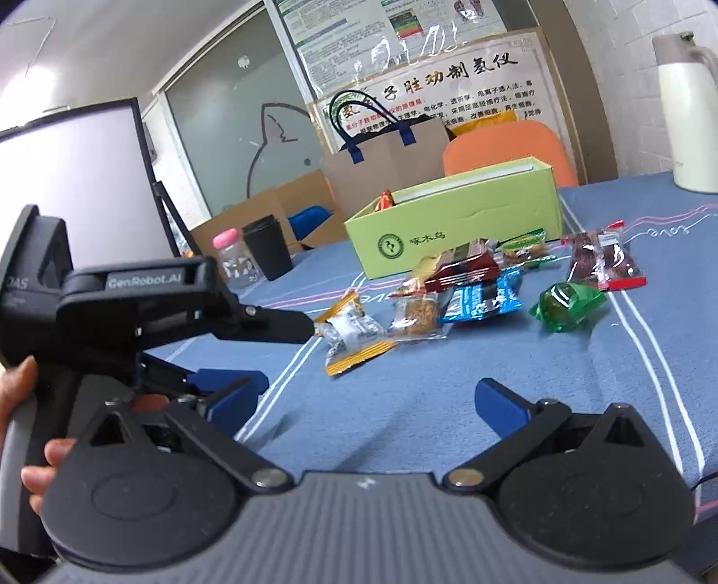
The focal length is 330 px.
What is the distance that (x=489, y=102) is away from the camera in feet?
3.282

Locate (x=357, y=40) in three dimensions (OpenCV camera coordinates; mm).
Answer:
(-43, -1003, 1022)

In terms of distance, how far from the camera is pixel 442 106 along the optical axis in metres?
1.070

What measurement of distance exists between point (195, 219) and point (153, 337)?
6.531 ft

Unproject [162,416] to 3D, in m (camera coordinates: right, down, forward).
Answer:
(-0.056, 0.032, 0.076)

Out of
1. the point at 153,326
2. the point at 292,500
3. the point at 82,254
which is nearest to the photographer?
the point at 292,500

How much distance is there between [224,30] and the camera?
114.1 centimetres

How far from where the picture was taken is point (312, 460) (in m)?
0.209

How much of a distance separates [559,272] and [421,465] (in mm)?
240

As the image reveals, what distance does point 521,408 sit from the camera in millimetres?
93

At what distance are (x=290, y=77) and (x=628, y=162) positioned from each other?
4.485 ft

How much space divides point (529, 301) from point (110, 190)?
1.011 meters

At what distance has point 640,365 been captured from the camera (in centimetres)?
16.1

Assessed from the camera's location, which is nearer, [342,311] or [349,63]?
[342,311]

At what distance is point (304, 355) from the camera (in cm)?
35.3

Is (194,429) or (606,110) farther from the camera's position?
(606,110)

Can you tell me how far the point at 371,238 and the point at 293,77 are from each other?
1200mm

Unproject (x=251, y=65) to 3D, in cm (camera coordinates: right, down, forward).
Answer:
(-54.7, -109.0, 122.3)

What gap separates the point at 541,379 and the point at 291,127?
4.830 feet

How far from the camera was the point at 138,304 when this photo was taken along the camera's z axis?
11.8 centimetres

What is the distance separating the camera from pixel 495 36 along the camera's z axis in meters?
0.849

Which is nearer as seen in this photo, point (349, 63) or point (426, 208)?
point (426, 208)

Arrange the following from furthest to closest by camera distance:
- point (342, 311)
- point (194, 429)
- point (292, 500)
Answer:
1. point (342, 311)
2. point (194, 429)
3. point (292, 500)
